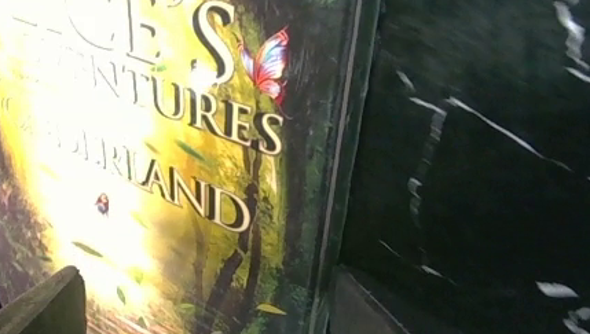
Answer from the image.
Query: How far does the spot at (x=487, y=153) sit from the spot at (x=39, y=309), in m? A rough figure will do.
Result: approx. 0.09 m
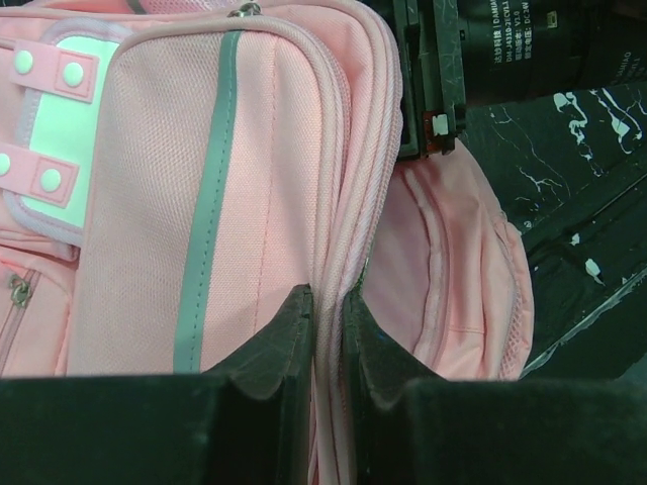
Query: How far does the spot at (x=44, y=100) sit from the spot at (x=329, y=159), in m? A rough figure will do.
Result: approx. 0.20 m
